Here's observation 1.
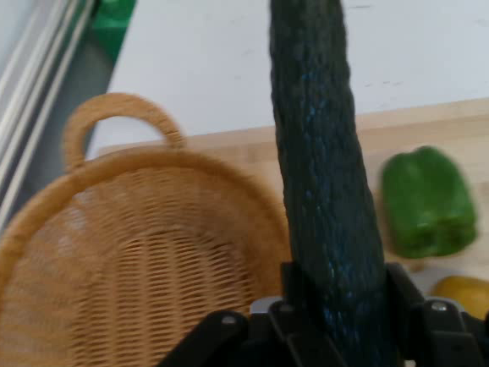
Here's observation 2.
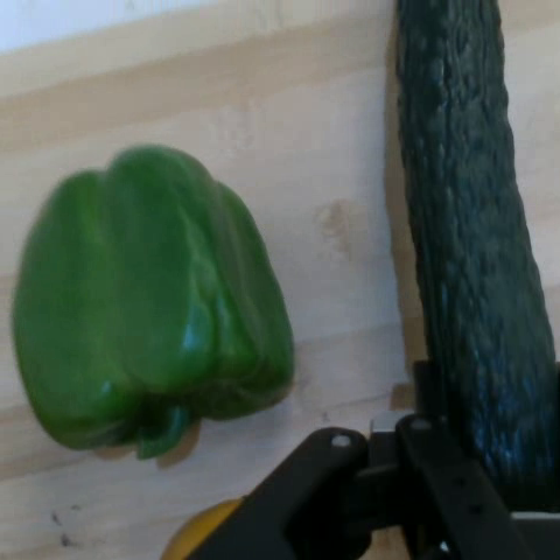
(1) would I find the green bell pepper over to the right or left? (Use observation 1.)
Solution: right
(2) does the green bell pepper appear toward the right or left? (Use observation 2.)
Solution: left
